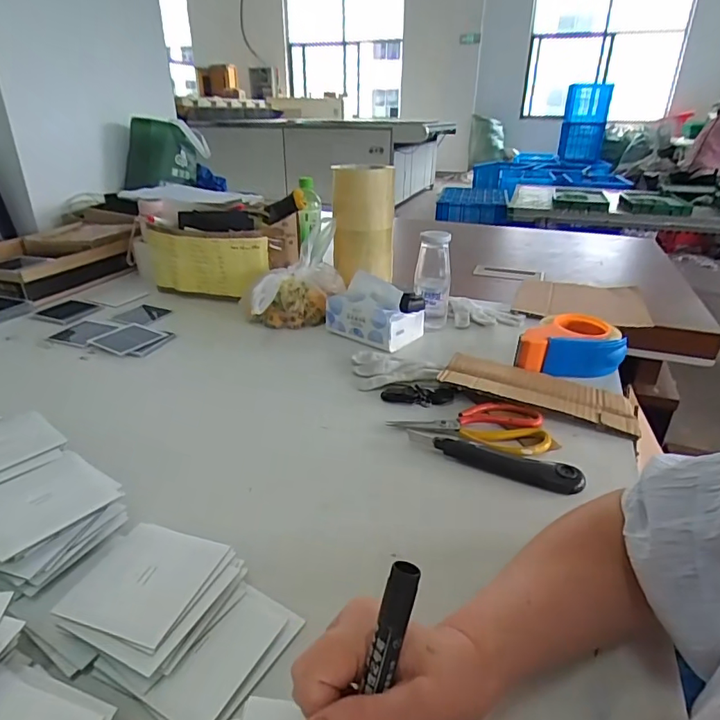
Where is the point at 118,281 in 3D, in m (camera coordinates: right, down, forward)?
(-0.504, -0.164, 1.032)

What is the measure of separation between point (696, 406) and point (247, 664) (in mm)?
2321

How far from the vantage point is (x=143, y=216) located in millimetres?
1031

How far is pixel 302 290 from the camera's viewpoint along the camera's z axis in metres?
0.848

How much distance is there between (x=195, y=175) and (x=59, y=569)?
1371 millimetres

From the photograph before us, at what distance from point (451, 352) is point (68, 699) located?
2.023 feet

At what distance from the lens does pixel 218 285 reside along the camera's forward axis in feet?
3.067

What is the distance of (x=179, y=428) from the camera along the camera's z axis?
618mm

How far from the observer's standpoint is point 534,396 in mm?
636

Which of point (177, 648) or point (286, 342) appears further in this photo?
point (286, 342)

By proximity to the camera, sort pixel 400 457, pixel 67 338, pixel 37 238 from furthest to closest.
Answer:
pixel 37 238
pixel 67 338
pixel 400 457

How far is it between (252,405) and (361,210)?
0.462 meters

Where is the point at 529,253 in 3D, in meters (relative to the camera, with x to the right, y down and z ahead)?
(0.467, -0.293, 1.363)

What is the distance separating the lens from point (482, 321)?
87.8cm

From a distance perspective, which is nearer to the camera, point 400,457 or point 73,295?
point 400,457

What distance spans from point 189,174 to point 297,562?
1381mm

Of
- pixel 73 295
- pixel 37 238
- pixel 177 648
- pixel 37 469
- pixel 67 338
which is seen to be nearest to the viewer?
pixel 177 648

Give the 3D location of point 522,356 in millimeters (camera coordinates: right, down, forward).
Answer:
(232, -5, 705)

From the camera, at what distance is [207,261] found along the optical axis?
90.8 centimetres

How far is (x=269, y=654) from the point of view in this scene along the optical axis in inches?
13.34

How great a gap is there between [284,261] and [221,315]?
17.1 cm

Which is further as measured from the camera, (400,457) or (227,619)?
(400,457)

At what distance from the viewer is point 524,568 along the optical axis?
0.339 metres
